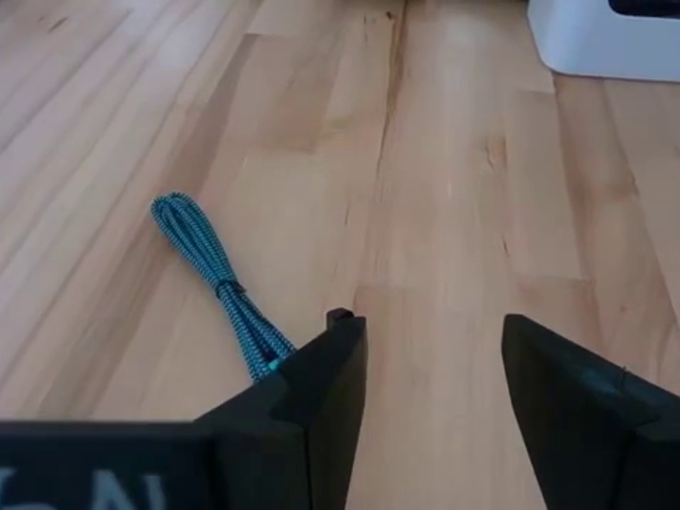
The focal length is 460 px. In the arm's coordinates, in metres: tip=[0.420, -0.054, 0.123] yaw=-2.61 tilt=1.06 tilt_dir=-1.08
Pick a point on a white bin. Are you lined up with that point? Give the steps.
White bin: at (594, 41)
Where the gripper would land if it went straight down: (407, 484)
Error right in the image ≈ 0.153 m
Error up in the image ≈ 0.323 m
Image right, in the arm's axes = (cos(yaw), sin(yaw)) = (cos(-2.61), sin(-2.61)) = (-0.862, -0.507)
Image up, in the arm's axes = (-sin(yaw), cos(yaw)) = (0.507, -0.862)
Move = error right × image right + error up × image up = 0.153 × (-0.862, -0.507) + 0.323 × (0.507, -0.862) = (0.032, -0.356) m
New position = tip + move = (0.420, -0.054) + (0.032, -0.356) = (0.452, -0.410) m
Length of the move = √(0.032² + (-0.356)²) = 0.357 m
Lined up (within 0.02 m)? 0.357 ≥ 0.02, so no
